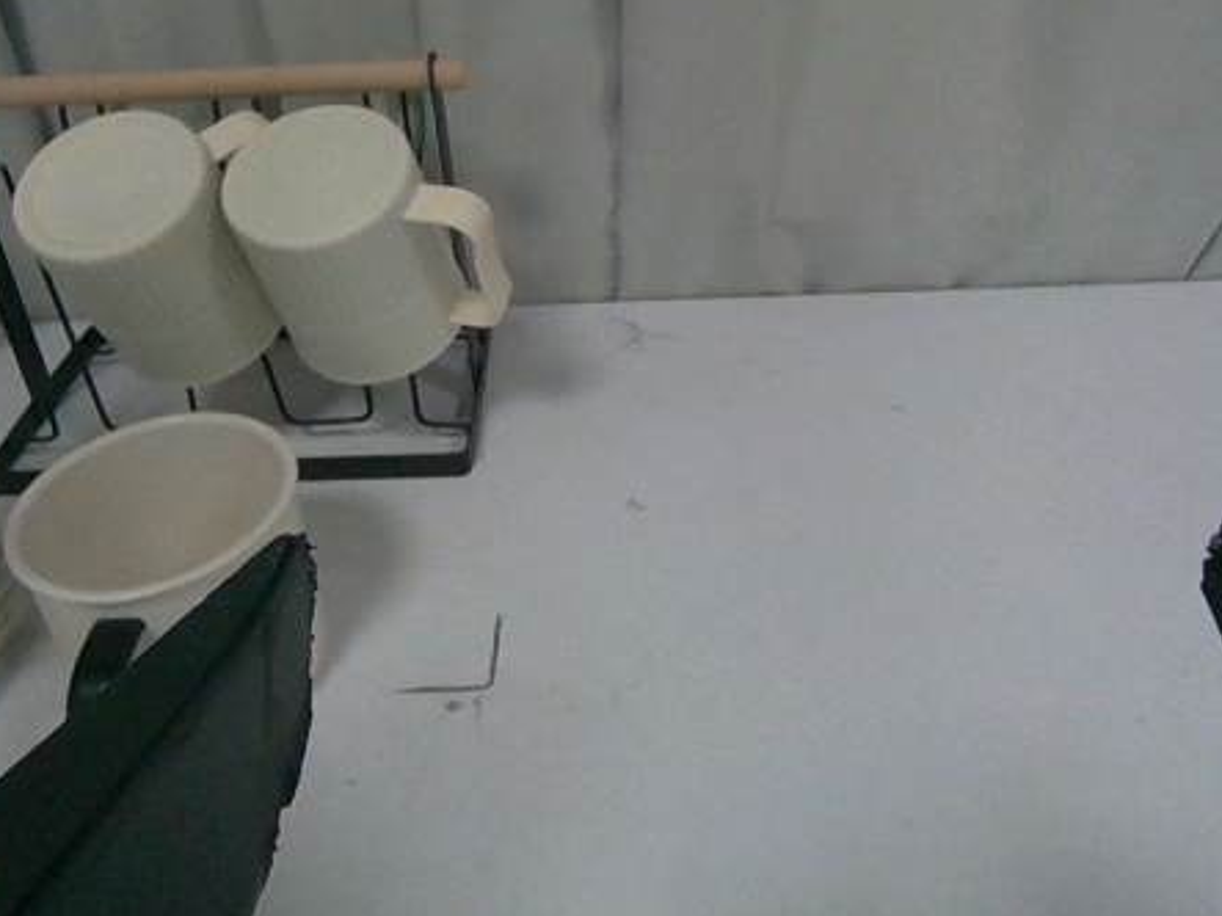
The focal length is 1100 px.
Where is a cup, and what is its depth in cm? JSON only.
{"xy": [144, 520], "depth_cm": 41.8}
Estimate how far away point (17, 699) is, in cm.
40.5
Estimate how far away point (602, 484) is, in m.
0.503
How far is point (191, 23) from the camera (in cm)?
51.7
